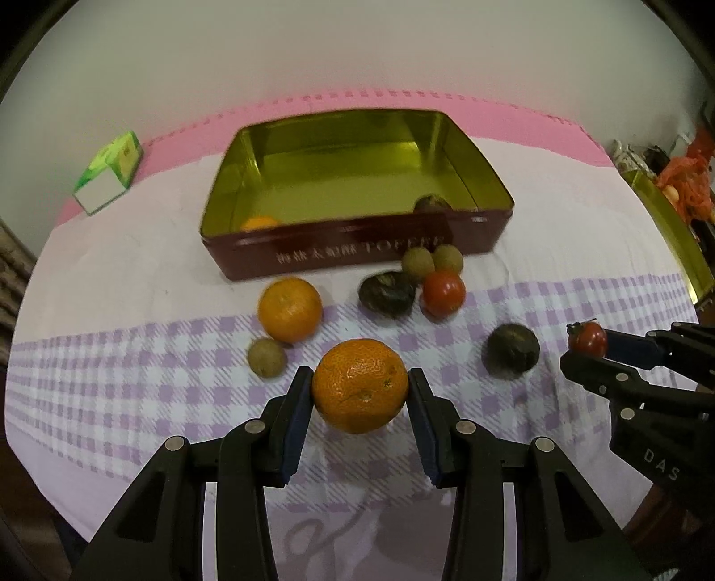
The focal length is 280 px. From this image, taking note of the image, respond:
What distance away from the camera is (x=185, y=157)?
304 mm

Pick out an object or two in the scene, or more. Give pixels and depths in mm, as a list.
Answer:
- toffee tin (358,250): 194 mm

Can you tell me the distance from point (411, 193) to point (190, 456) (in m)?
0.262

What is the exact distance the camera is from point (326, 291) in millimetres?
200

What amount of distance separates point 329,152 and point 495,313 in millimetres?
244

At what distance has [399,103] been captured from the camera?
1.162 ft

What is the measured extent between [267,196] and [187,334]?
152 millimetres

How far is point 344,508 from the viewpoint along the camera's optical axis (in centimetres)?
13.2

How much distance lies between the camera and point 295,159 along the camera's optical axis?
27.7cm

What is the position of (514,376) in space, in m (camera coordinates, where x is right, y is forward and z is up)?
(0.110, 0.168, -0.052)

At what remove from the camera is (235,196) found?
0.241 m

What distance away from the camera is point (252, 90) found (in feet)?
1.118

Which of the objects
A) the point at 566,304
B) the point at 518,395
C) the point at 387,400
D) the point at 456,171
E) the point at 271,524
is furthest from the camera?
the point at 456,171

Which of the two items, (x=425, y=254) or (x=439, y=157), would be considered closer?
(x=425, y=254)

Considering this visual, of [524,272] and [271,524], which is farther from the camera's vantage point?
[524,272]

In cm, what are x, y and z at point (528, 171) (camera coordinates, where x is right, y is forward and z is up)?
(22.3, 28.2, 17.3)

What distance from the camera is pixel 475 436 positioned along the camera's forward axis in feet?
0.226

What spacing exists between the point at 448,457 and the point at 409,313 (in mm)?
133
